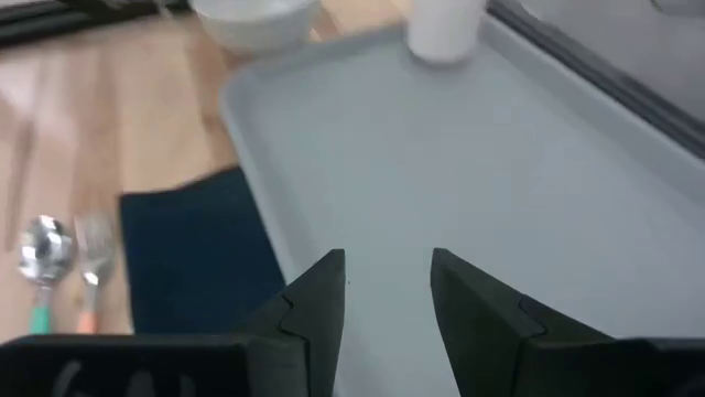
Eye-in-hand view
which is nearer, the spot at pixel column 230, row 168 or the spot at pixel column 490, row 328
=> In this photo, of the spot at pixel column 230, row 168 and the spot at pixel column 490, row 328, the one closer to the camera is the spot at pixel column 490, row 328.
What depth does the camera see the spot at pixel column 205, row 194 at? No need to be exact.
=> The spot at pixel column 205, row 194 appears at a camera distance of 13 inches.
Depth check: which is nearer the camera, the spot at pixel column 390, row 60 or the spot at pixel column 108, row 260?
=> Measured from the camera, the closer of the spot at pixel column 390, row 60 and the spot at pixel column 108, row 260 is the spot at pixel column 108, row 260.
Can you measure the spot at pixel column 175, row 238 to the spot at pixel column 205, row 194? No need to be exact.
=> The spot at pixel column 175, row 238 and the spot at pixel column 205, row 194 sit about 2 inches from each other.
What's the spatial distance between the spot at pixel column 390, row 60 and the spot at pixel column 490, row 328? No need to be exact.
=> The Euclidean distance from the spot at pixel column 390, row 60 to the spot at pixel column 490, row 328 measures 17 inches.
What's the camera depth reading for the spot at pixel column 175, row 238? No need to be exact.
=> The camera sees the spot at pixel column 175, row 238 at a depth of 12 inches.
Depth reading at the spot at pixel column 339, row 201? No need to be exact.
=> From the look of it, the spot at pixel column 339, row 201 is 13 inches from the camera.
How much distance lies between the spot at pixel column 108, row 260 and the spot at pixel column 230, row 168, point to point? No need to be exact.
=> The distance of the spot at pixel column 108, row 260 from the spot at pixel column 230, row 168 is about 5 inches.
